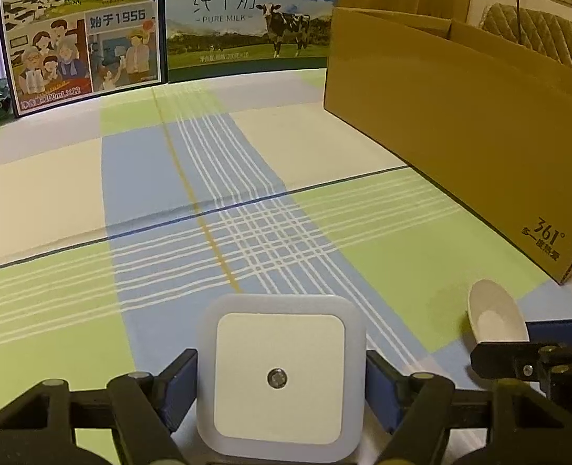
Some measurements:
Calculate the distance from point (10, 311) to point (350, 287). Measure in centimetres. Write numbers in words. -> twenty-two centimetres
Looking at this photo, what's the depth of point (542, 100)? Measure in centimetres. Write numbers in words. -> twenty-two centimetres
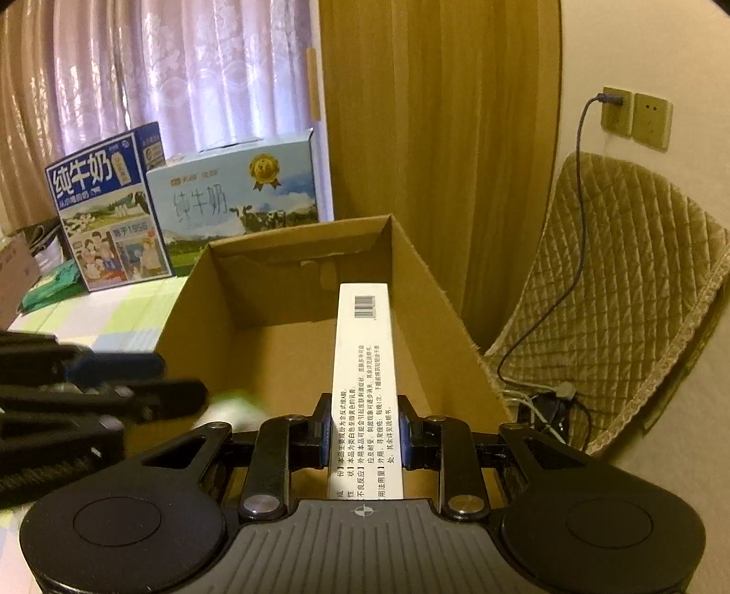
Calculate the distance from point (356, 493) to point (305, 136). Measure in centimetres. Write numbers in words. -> fifty-three centimetres
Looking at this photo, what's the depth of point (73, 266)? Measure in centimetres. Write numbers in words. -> fifty-five centimetres
